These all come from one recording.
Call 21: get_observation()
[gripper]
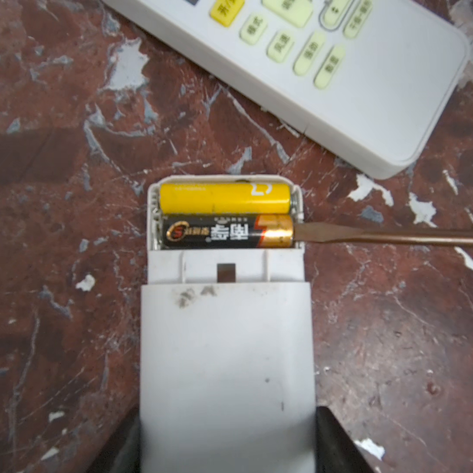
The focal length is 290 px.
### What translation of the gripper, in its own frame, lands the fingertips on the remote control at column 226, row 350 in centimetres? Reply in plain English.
Move the gripper 0.1 centimeters left, 2.7 centimeters up and 0.4 centimeters forward.

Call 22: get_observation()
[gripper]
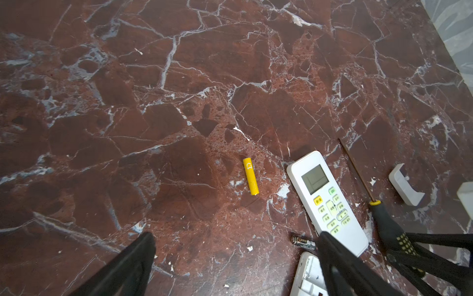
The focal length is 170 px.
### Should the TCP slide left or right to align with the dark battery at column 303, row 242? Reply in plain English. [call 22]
That's right.

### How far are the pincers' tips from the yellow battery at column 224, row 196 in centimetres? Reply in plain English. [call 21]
Around 7.0 centimeters, I'd say.

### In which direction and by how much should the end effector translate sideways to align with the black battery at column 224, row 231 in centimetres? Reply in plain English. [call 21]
Looks like 0.2 centimeters left.

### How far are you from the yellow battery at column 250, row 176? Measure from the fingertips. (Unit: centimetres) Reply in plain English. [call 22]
The gap is 11.5 centimeters.

